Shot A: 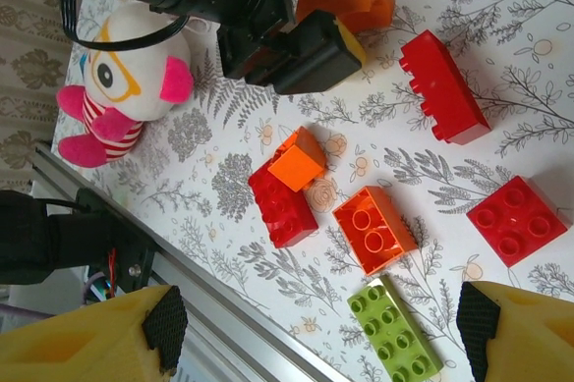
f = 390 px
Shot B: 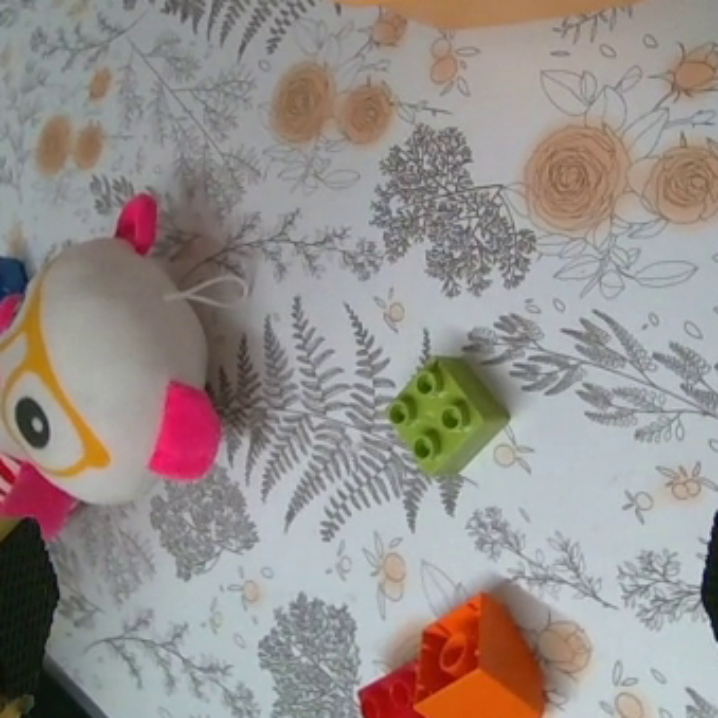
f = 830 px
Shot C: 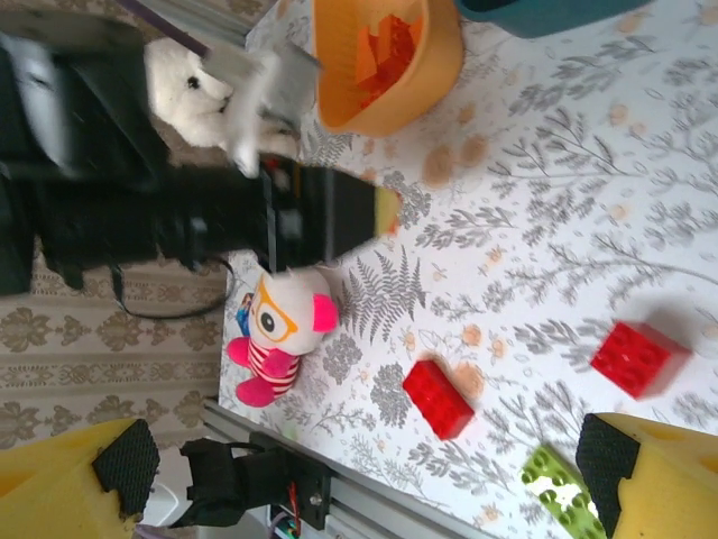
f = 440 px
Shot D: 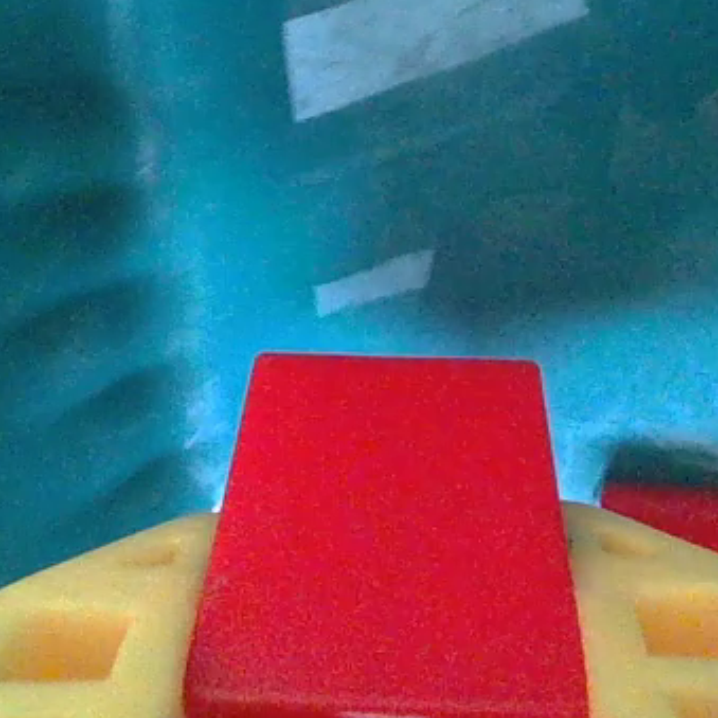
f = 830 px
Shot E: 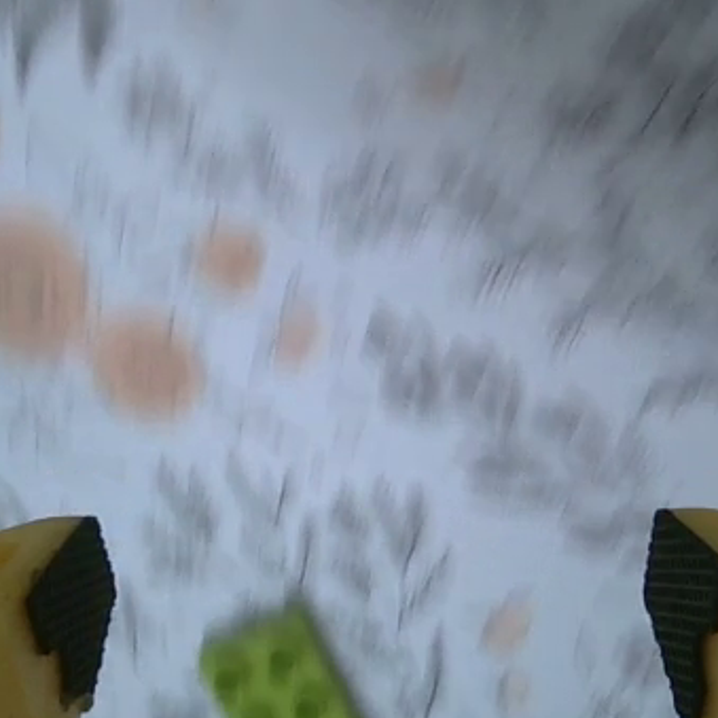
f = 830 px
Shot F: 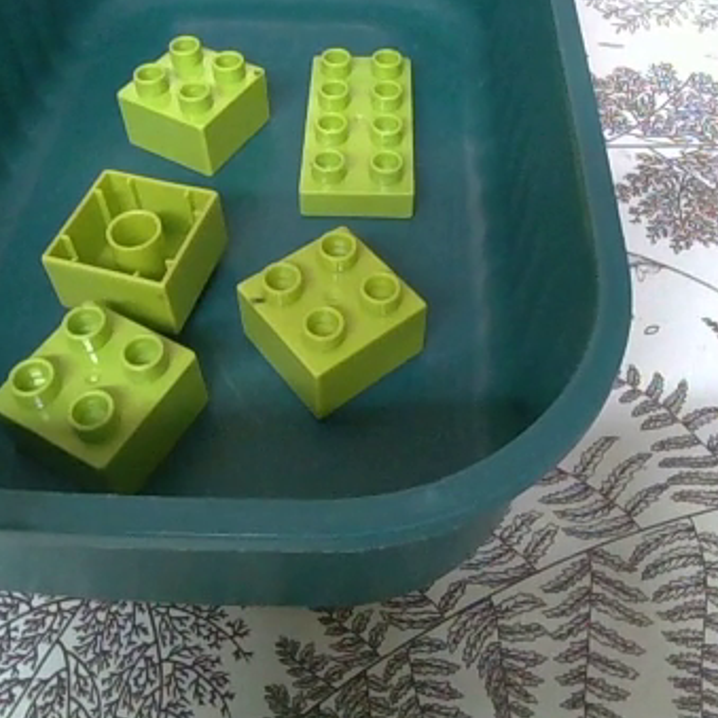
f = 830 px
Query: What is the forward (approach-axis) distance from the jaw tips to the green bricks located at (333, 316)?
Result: About 88 mm
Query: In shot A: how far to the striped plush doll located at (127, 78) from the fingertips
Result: About 323 mm
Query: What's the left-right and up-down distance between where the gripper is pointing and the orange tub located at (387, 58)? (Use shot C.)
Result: Right 28 mm, up 79 mm
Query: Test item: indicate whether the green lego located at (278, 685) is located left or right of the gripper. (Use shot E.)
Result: Left
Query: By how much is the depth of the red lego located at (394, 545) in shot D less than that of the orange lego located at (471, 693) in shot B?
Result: 191 mm
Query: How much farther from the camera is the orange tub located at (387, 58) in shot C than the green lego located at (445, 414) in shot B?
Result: 144 mm
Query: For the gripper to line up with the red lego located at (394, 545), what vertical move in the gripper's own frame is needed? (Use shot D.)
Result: Up 16 mm
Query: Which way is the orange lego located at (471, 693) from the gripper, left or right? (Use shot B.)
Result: Right
